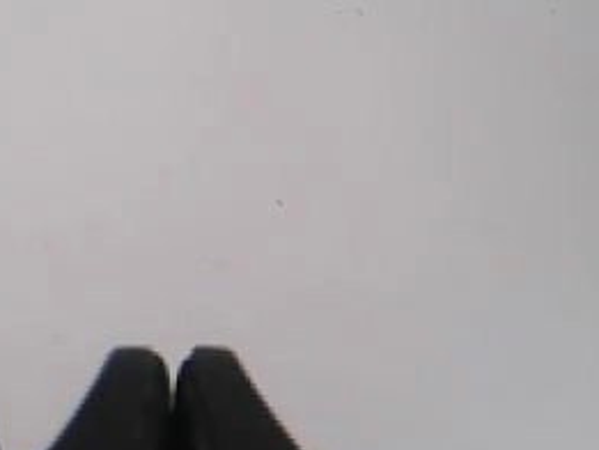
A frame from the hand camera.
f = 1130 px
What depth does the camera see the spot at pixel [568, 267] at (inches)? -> Roughly 16.6 in.
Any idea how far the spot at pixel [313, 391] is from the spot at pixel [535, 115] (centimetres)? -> Roughly 19.3 cm.
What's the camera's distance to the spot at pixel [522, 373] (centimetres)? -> Roughly 37.7 cm.
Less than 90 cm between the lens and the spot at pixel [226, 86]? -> Yes.
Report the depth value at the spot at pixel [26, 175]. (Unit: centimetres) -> Roughly 44.7 cm.
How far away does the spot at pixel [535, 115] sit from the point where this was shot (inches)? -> Roughly 19.7 in.
